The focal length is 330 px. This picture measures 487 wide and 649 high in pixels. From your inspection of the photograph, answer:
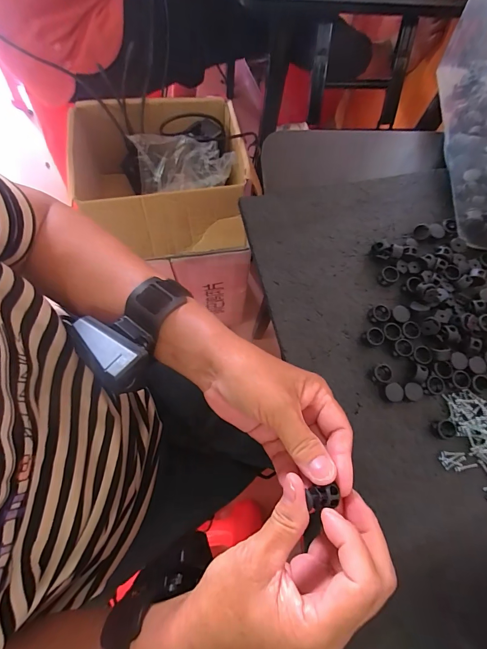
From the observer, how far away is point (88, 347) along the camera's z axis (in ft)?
0.795

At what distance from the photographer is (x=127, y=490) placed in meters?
0.331

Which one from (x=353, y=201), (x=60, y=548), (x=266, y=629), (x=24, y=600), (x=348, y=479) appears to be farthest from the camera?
(x=353, y=201)

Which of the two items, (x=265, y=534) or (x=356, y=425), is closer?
(x=265, y=534)

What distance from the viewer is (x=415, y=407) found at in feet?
0.949

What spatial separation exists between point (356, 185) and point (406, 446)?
10.45 inches

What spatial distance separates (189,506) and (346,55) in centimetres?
106.8

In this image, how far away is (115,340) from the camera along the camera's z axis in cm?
24.4

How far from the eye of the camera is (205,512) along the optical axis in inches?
16.29

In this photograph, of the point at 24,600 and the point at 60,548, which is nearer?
the point at 24,600

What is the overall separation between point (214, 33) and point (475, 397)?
0.801m

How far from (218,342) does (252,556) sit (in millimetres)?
135

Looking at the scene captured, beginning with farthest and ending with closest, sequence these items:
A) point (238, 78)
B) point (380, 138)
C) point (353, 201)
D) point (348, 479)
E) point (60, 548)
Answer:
point (238, 78) > point (380, 138) > point (353, 201) > point (60, 548) > point (348, 479)

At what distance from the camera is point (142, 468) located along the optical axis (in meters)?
0.357

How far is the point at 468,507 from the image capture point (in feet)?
0.862

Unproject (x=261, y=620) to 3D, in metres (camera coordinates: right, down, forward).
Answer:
(0.010, 0.160, 0.174)

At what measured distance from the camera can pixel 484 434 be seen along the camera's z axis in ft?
0.916

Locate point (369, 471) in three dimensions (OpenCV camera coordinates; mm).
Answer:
(103, 122, 268)

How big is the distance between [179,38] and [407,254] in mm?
707

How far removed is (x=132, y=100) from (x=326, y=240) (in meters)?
0.507

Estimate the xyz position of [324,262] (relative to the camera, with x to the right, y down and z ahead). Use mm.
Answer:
(79, -61, 327)

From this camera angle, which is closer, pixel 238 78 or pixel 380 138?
pixel 380 138

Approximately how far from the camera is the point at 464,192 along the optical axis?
1.130 feet
